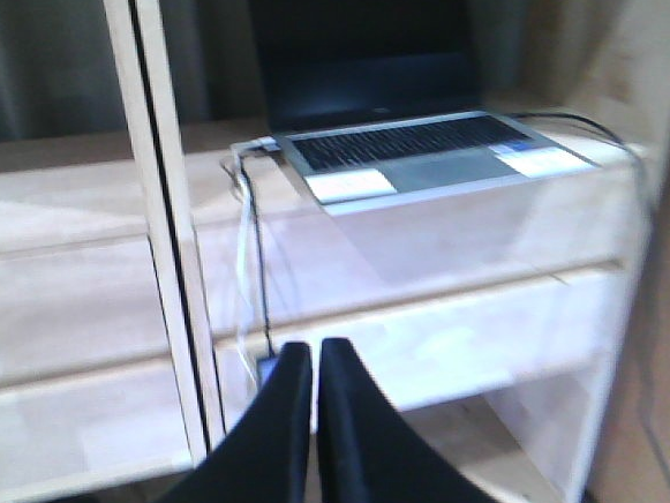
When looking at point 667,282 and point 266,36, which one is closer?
point 266,36

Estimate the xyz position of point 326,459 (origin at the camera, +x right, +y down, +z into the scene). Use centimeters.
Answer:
(-0.1, 3.6, 9.9)

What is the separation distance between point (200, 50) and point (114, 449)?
55.0cm

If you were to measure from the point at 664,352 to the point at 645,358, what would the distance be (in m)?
0.043

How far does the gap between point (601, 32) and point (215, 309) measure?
611 mm

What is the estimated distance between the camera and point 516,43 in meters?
0.945

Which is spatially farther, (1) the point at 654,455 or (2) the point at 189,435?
(1) the point at 654,455

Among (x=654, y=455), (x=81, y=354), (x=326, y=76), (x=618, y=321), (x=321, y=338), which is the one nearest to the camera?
(x=81, y=354)

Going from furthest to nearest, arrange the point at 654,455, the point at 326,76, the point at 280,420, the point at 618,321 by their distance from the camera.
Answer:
the point at 654,455
the point at 618,321
the point at 326,76
the point at 280,420

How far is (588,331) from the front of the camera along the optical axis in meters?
0.819

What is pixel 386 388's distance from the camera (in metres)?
0.748

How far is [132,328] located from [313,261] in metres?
0.204

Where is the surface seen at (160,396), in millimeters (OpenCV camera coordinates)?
(-196, 163, 645)

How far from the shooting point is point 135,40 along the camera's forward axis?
477mm

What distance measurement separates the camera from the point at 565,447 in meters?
1.010

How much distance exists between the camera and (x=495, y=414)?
1223mm

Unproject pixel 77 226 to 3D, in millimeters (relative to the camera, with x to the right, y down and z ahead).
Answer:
(-243, -23, 534)

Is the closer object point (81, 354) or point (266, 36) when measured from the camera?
point (81, 354)

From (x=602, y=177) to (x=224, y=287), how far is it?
46.9 centimetres

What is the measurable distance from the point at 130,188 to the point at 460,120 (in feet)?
1.405

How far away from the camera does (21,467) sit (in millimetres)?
635

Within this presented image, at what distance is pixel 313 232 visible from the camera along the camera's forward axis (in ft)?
2.015

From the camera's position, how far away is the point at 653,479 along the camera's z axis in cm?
100.4
